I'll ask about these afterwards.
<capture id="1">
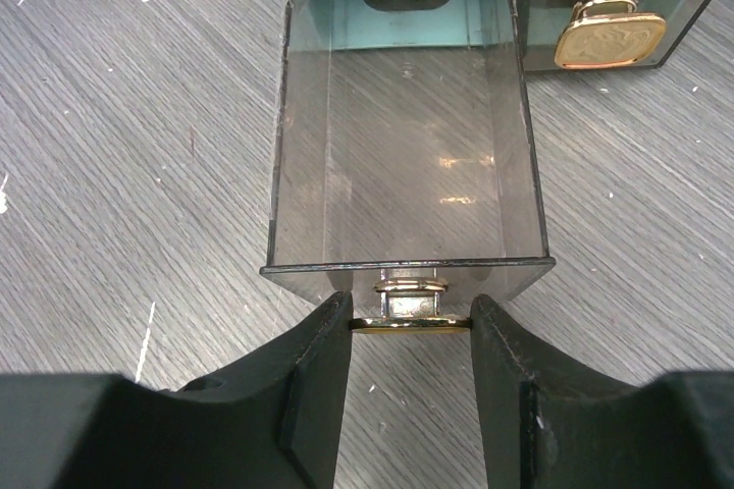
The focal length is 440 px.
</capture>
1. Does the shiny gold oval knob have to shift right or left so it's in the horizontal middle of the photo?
left
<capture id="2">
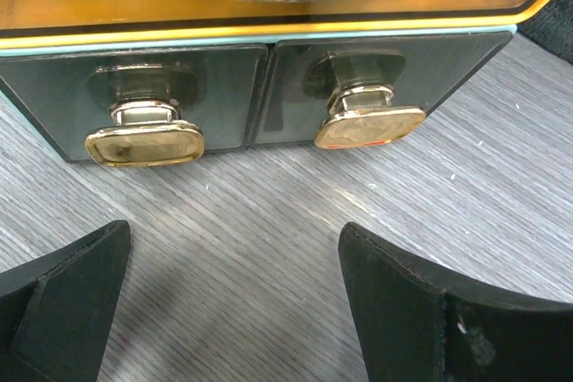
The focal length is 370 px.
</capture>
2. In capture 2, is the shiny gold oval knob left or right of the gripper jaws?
left
